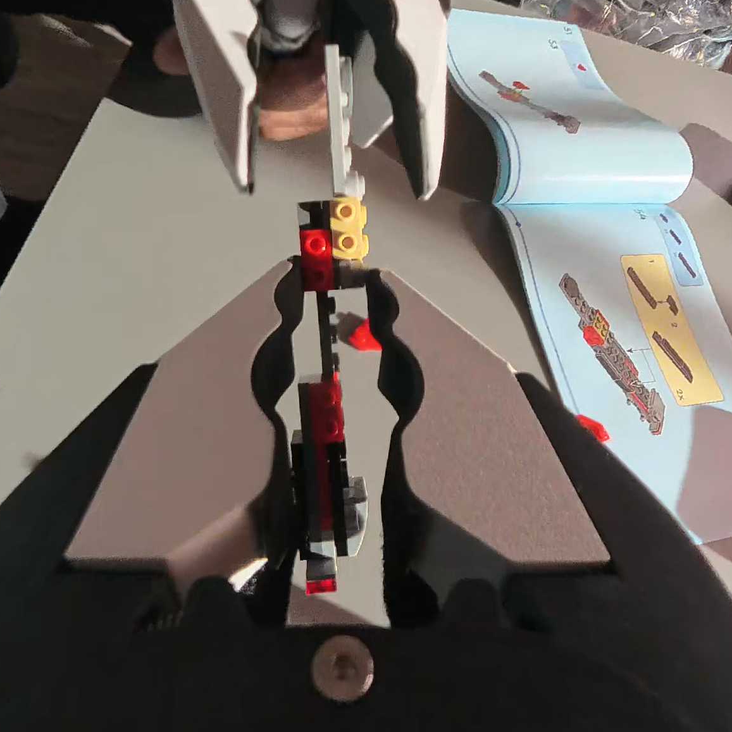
How far does the camera sit from the spot at pixel x=461, y=12, in inches? A rough figure will do.
Answer:
Close to 14 inches.
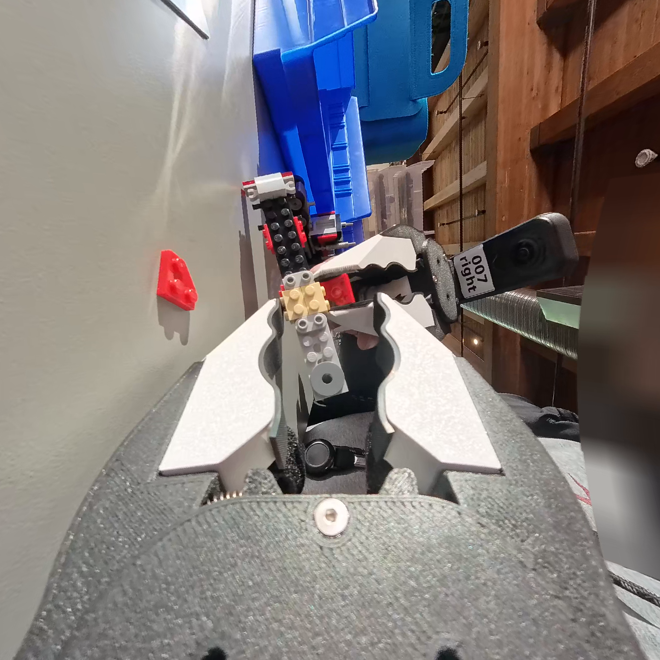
How far does the camera sit from the spot at pixel x=127, y=396, in inches? A rough figure will do.
Answer:
Close to 3 inches.
